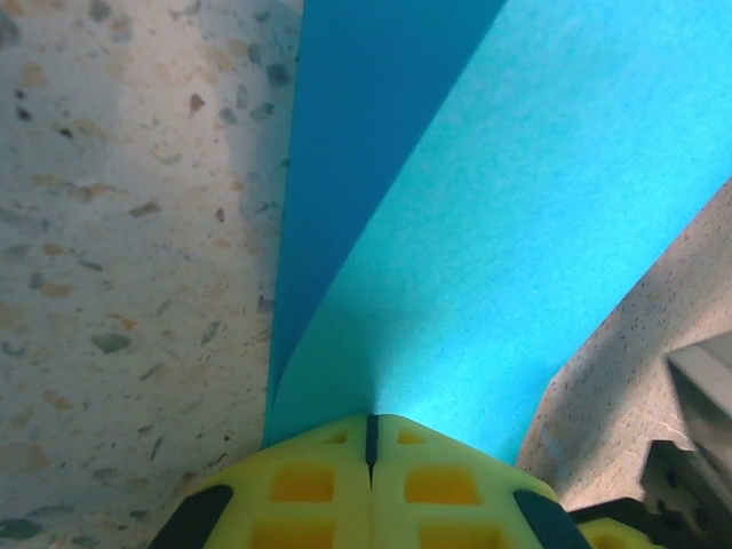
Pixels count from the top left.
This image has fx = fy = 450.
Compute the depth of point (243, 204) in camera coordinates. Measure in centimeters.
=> approximately 6 cm
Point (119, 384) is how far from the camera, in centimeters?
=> approximately 6 cm
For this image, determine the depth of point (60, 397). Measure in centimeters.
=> approximately 5 cm
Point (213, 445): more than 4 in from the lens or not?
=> no
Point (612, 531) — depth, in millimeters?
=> approximately 147 mm
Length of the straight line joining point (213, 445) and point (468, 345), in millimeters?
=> approximately 62 mm
